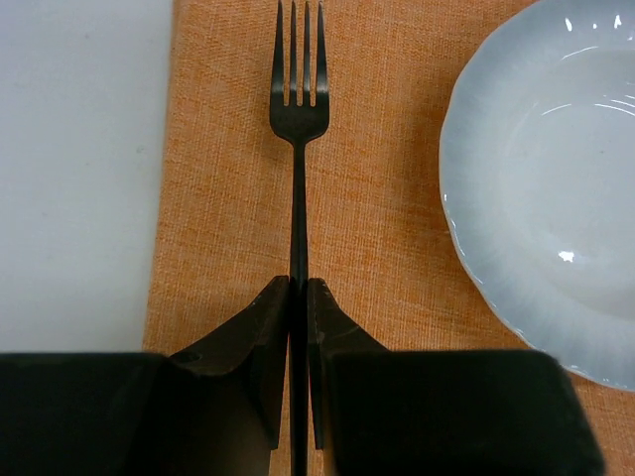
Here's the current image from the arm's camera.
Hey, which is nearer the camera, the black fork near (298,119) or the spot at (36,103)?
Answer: the black fork near (298,119)
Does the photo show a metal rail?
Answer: no
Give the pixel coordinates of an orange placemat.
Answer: (228,198)
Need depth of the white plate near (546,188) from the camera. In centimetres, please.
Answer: 19.2 cm
